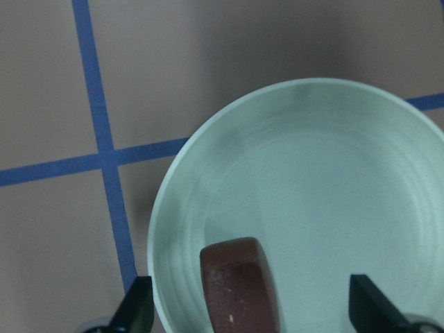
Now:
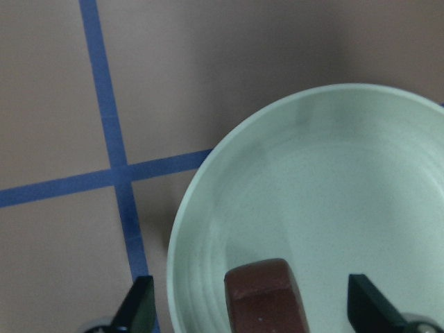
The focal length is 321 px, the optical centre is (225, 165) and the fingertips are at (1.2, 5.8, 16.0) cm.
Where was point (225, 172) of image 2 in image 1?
[204, 157]
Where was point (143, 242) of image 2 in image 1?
[128, 222]
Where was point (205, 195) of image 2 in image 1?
[184, 178]
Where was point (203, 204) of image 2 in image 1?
[183, 186]
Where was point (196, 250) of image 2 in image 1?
[176, 229]
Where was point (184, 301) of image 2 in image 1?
[164, 276]
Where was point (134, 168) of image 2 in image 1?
[120, 152]
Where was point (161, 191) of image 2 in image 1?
[146, 174]
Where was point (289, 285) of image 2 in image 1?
[256, 259]
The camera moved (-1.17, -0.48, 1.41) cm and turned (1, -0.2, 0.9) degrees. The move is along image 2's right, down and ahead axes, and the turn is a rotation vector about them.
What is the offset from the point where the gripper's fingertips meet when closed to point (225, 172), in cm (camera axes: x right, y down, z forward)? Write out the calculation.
In image 1: (204, 157)
Lens distortion: small
Without the rotation = (204, 157) rotated by (-1, 0.2, -0.9) degrees = (205, 163)
Shift in x = 205 − 225 = -20 px
Pixels from centre = 205 − 225 = -20 px
Depth = (focal length × move right − pixels from centre × move ahead) ÷ shift = (321 × (-1.17) − (-20) × 1.41) ÷ (-20) = (-375.57 − (-28.2)) ÷ (-20) = -347.37 ÷ (-20) = 17.4 cm
Right of the camera = (x − centre x) × depth ÷ focal length = (225 − 225) × 17.4 ÷ 321 = 0.0 cm
Down from the camera = (y − centre y) × depth ÷ focal length = (172 − 165) × 17.4 ÷ 321 = 0.4 cm
Offset = (right, down, depth) − fingertips = (0.0, 0.4, 17.4) − (1.2, 5.8, 16.0) = (-1.2, -5.4, 1.4) cm
If I closed now, would that point be between the fingertips? no
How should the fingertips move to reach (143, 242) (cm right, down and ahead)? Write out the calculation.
In image 1: (128, 222)
Lens distortion: small
Without the rotation = (128, 222) rotated by (-1, 0.2, -0.9) degrees = (130, 229)
Shift in x = 130 − 143 = -13 px
Pixels from centre = 130 − 225 = -95 px
Depth = (focal length × move right − pixels from centre × move ahead) ÷ shift = (321 × (-1.17) − (-95) × 1.41) ÷ (-13) = (-375.57 − (-133.95)) ÷ (-13) = -241.62 ÷ (-13) = 18.6 cm
Right of the camera = (x − centre x) × depth ÷ focal length = (143 − 225) × 18.6 ÷ 321 = -4.8 cm
Down from the camera = (y − centre y) × depth ÷ focal length = (242 − 165) × 18.6 ÷ 321 = 4.5 cm
Offset = (right, down, depth) − fingertips = (-4.8, 4.5, 18.6) − (1.2, 5.8, 16.0) = (-6.0, -1.3, 2.6) cm
If I closed now, would that point be between the fingertips? no
